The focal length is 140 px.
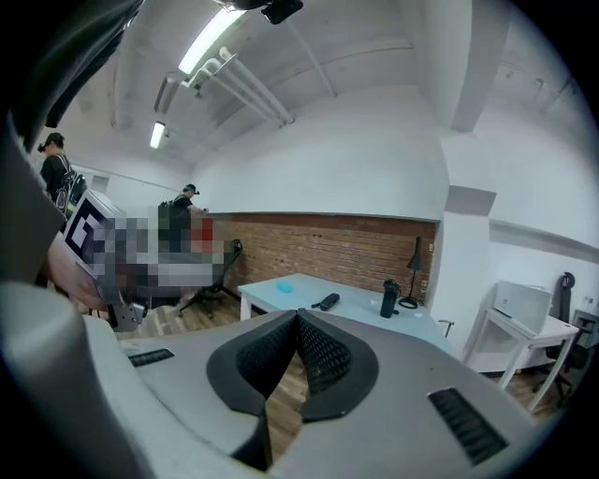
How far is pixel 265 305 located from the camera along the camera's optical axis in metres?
0.74

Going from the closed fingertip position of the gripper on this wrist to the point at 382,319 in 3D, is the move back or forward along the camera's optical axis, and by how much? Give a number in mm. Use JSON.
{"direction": "forward", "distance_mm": 534}

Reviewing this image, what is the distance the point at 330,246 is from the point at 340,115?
5.111 ft

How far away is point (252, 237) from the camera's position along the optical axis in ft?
6.66

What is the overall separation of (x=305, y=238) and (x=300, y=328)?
148.0cm

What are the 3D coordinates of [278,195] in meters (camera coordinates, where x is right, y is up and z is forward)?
(-0.256, 0.525, 1.668)

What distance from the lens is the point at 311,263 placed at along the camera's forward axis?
150.4 centimetres

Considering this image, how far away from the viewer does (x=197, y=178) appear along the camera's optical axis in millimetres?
3478

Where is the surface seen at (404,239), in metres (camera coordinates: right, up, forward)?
(0.912, -0.007, 1.063)

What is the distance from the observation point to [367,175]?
3.766 feet

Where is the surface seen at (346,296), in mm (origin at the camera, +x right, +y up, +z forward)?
(351, -424, 981)

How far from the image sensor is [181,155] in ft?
10.41

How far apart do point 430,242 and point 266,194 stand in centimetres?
185.8

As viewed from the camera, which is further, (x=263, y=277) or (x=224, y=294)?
(x=224, y=294)

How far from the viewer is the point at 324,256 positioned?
1.44m

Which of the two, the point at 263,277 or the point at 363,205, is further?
the point at 263,277

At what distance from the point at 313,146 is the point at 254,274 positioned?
1844mm

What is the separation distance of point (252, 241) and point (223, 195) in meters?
1.18

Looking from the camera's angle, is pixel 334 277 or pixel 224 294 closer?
pixel 334 277

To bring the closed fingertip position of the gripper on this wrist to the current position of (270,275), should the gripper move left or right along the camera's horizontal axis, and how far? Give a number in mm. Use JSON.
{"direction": "left", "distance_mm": 361}

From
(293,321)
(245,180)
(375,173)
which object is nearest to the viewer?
(293,321)

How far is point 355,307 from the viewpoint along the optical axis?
2.584 ft

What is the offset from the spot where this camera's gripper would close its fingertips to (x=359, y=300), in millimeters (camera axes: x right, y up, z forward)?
(431, -381, 799)

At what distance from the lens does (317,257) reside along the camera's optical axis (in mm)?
1472

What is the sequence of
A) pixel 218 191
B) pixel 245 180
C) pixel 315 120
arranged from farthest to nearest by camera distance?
pixel 218 191
pixel 245 180
pixel 315 120

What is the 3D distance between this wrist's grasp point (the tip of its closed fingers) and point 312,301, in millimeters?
797

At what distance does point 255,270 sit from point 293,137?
6.316 ft
